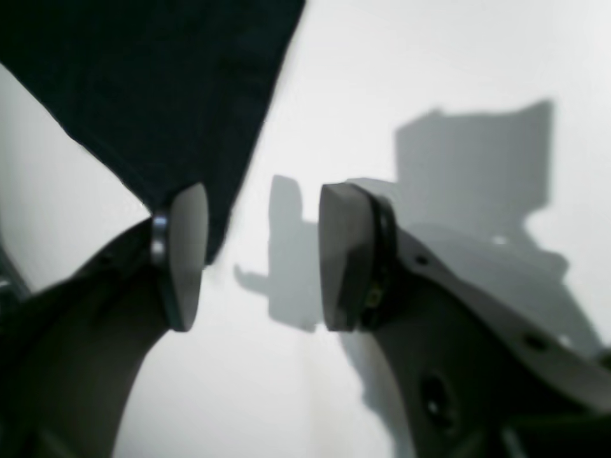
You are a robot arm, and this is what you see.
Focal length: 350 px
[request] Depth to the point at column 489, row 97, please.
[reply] 11.4 cm.
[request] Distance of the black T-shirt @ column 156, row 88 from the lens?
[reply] 19.3 cm.
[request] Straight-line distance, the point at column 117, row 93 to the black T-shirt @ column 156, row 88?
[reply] 4.4 cm.
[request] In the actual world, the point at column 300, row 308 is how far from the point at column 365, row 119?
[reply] 9.4 cm.
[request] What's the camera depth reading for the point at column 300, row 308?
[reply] 17.4 cm.
